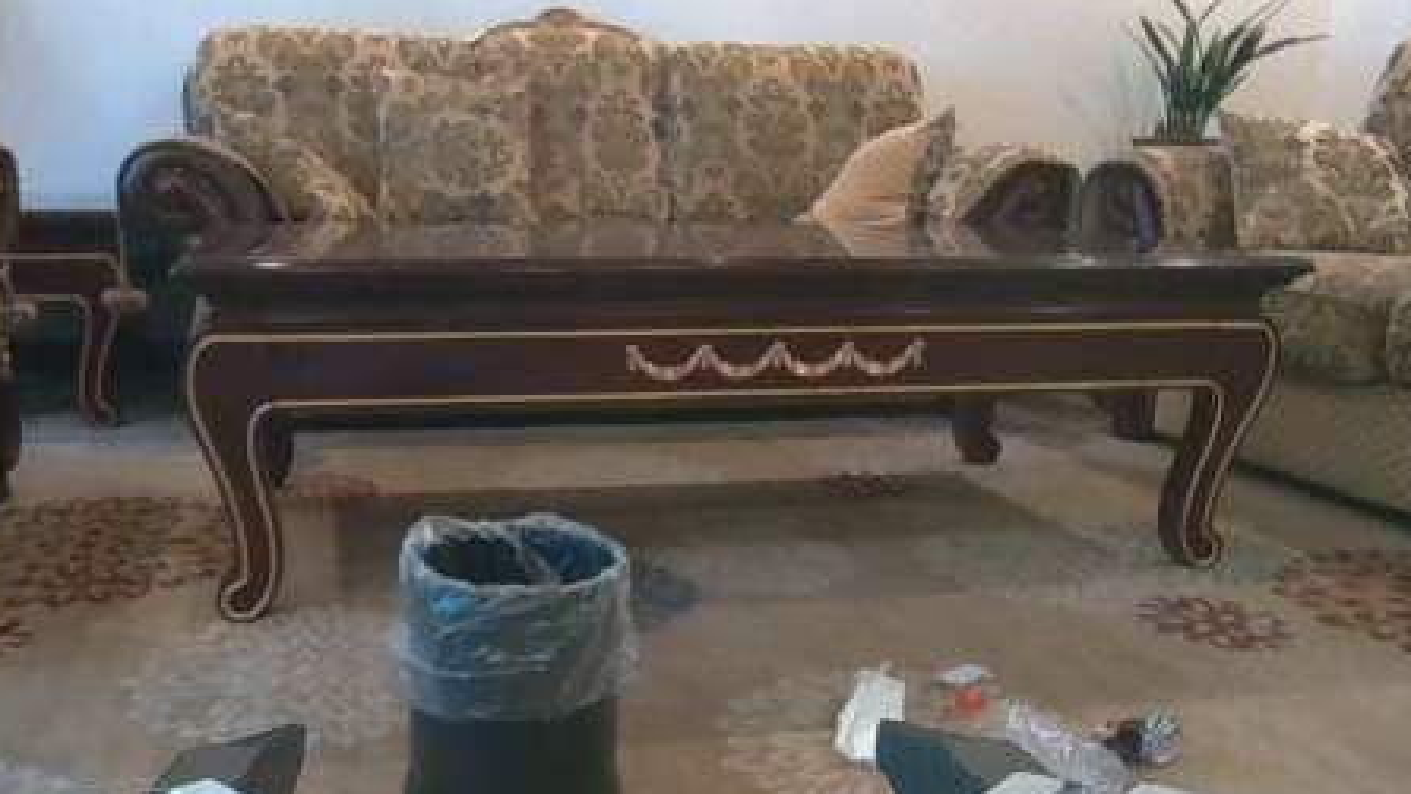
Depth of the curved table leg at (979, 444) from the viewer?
107.0 in.
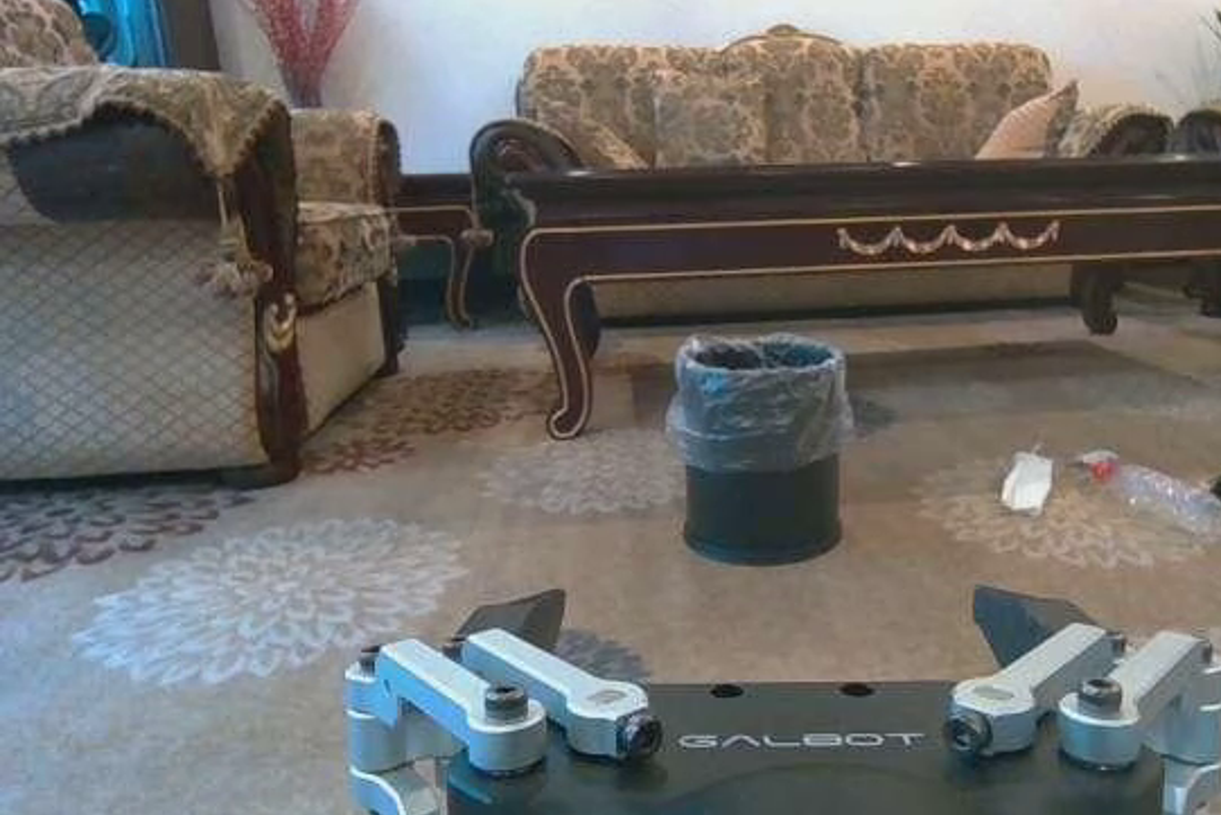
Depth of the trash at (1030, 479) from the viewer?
55.3 in.
